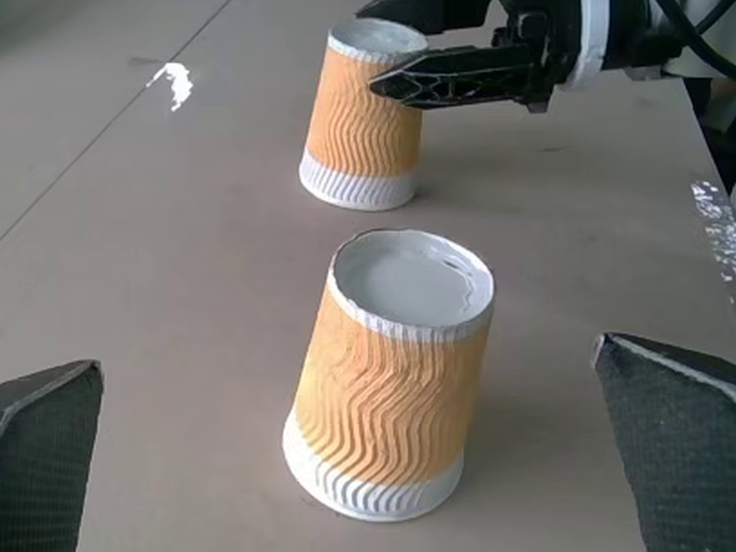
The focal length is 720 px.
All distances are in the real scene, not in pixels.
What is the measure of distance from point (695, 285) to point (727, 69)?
108 mm

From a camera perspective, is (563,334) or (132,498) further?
(563,334)

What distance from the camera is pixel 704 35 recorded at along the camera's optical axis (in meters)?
0.36

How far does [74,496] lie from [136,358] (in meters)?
0.22

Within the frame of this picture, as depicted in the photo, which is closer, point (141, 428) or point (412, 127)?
point (141, 428)

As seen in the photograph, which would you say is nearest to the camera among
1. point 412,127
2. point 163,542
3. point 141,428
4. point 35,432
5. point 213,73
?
point 35,432

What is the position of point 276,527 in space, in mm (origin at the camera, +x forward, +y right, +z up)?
(243, -32, -89)

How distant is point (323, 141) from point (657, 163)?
0.23m

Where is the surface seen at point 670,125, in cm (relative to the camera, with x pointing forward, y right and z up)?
(53.8, 21.2, 10.5)

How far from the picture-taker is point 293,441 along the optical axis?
261mm

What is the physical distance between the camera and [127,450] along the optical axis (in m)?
0.26

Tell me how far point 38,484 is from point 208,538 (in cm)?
17.8

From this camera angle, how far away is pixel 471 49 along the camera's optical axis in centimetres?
35.0

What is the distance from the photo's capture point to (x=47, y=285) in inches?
12.75

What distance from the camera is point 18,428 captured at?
69 millimetres

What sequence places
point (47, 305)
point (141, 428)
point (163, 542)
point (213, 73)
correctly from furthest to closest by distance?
point (213, 73)
point (47, 305)
point (141, 428)
point (163, 542)

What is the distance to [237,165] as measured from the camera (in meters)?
0.43

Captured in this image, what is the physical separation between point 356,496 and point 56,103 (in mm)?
353

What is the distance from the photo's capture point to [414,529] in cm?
25.1

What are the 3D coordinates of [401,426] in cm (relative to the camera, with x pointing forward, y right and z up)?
(22.9, 1.0, -4.9)

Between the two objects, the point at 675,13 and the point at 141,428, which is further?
the point at 675,13

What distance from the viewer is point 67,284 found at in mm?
326

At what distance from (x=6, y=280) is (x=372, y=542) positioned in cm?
21.1
